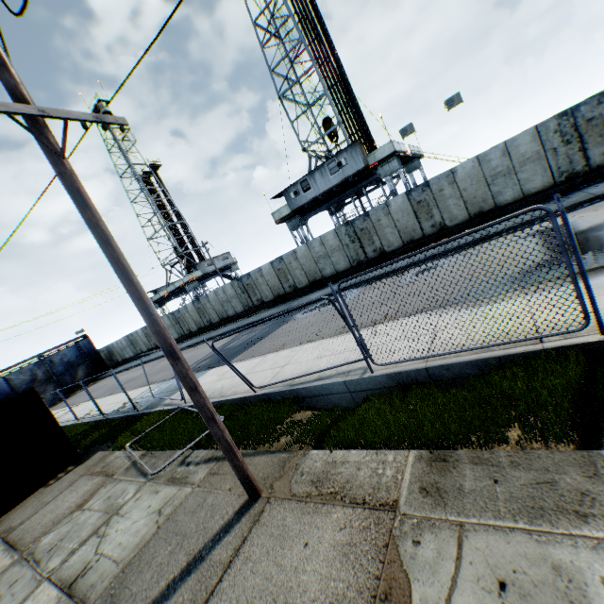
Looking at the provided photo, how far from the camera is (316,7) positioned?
25422 millimetres

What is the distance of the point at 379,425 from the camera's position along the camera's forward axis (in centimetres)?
506

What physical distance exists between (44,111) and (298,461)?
6.09 m

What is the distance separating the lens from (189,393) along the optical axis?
14.2 ft

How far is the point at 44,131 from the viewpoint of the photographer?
378 centimetres

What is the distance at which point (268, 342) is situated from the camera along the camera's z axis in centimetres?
1495

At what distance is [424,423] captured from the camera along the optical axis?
184 inches

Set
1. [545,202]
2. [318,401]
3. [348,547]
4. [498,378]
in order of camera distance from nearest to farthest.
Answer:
[348,547] < [498,378] < [318,401] < [545,202]

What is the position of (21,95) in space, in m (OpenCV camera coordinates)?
(-3.44, -2.52, 3.70)

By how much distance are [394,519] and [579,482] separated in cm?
180

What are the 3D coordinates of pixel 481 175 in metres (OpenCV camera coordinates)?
(9.10, -6.43, 15.29)

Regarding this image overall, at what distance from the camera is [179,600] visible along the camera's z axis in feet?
11.9

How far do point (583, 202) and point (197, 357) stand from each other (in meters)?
21.5

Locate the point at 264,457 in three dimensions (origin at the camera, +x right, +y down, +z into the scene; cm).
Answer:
(-69, 287, 559)

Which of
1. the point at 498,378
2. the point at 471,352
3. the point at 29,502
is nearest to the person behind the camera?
the point at 498,378

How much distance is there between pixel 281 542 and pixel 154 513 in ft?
10.5

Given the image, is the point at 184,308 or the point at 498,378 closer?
the point at 498,378

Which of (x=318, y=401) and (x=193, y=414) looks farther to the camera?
(x=193, y=414)

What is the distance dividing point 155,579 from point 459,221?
18254 mm

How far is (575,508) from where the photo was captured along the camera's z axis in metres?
2.66

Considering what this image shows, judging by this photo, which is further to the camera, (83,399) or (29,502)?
(83,399)

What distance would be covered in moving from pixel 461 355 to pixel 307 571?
4270 mm

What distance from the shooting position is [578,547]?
7.91ft
